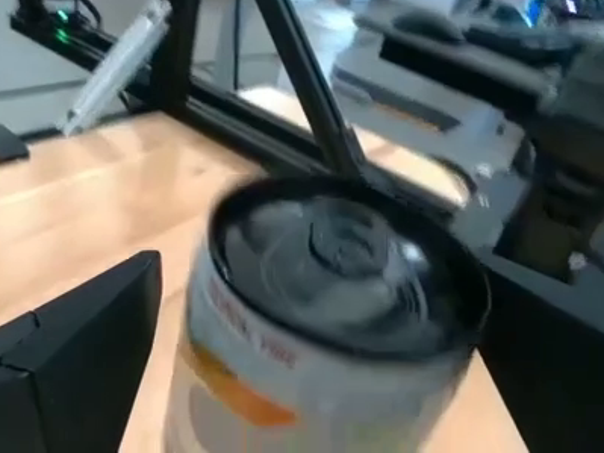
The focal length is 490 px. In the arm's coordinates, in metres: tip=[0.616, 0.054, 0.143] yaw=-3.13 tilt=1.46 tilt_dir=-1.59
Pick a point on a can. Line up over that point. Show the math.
Can: at (339, 288)
Spot straight below the gripper: (318, 267)
Error right in the image: about -0.001 m
Error up in the image: about -0.020 m
Image right, in the arm's axes = (cos(yaw), sin(yaw)) = (cos(-3.13), sin(-3.13)) = (-1.000, -0.012)
Image up, in the arm's axes = (-sin(yaw), cos(yaw)) = (0.012, -1.000)
Move = error right * image right + error up * image up = -0.001 * (-1.000, -0.012) + (-0.020) * (0.012, -1.000) = (0.001, 0.020) m
Goal = tip + move = (0.616, 0.054) + (0.001, 0.020) = (0.617, 0.074) m
Distance to move = sqrt(0.001^2 + 0.020^2) = 0.02002 m
Lined up already (within 0.02 m)? 0.02002 >= 0.02, so no
